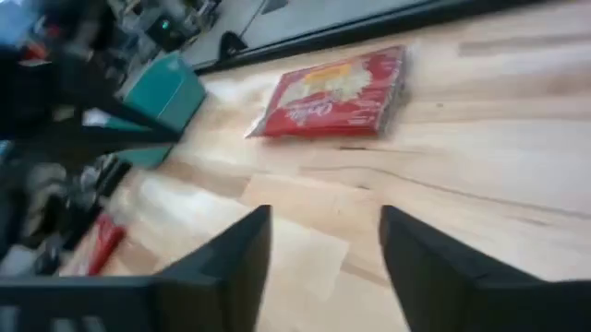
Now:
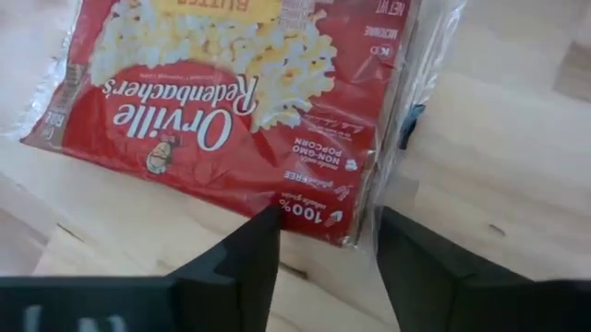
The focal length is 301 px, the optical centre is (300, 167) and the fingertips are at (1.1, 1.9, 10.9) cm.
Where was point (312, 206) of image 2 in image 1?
[361, 118]
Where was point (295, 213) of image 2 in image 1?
[355, 123]
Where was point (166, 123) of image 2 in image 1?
[305, 110]
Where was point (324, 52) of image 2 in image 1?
[367, 75]
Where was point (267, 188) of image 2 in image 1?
[344, 119]
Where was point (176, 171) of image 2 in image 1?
[309, 122]
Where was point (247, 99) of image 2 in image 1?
[337, 96]
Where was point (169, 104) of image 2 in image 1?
[307, 107]
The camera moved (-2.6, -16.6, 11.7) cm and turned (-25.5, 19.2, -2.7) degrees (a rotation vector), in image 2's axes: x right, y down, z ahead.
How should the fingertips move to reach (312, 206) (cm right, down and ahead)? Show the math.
Match in image 1: (361, 118)
Lens distortion: small
With the camera's turn undone = (361, 118) rotated by (25.5, -19.2, 2.7) degrees = (265, -40)
Shift in y = -40 − 206 = -246 px
Pixels from centre = -40 − 167 = -207 px
Depth = (focal length × move down − pixels from centre × move ahead) / shift = (301 × (-16.6) − (-207) × 11.7) / (-246) = (-4996.6 − (-2421.9)) / (-246) = -2574.7 / (-246) = 10.5 cm
Right of the camera = (x − centre x) × depth / focal length = (312 − 300) × 10.5 / 301 = 0.4 cm
Down from the camera = (y − centre y) × depth / focal length = (206 − 167) × 10.5 / 301 = 1.4 cm
Offset = (right, down, depth) − fingertips = (0.4, 1.4, 10.5) − (1.1, 1.9, 10.9) = (-0.7, -0.5, -0.4) cm
Between the fingers? yes
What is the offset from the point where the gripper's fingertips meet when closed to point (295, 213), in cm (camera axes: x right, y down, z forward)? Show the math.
Match in image 1: (355, 123)
Lens distortion: small
With the camera's turn undone = (355, 123) rotated by (25.5, -19.2, 2.7) degrees = (258, -34)
Shift in y = -34 − 213 = -247 px
Pixels from centre = -34 − 167 = -201 px
Depth = (focal length × move down − pixels from centre × move ahead) / shift = (301 × (-16.6) − (-201) × 11.7) / (-247) = (-4996.6 − (-2351.7)) / (-247) = -2644.9 / (-247) = 10.7 cm
Right of the camera = (x − centre x) × depth / focal length = (295 − 300) × 10.7 / 301 = -0.2 cm
Down from the camera = (y − centre y) × depth / focal length = (213 − 167) × 10.7 / 301 = 1.6 cm
Offset = (right, down, depth) − fingertips = (-0.2, 1.6, 10.7) − (1.1, 1.9, 10.9) = (-1.3, -0.3, -0.2) cm
Between the fingers? yes
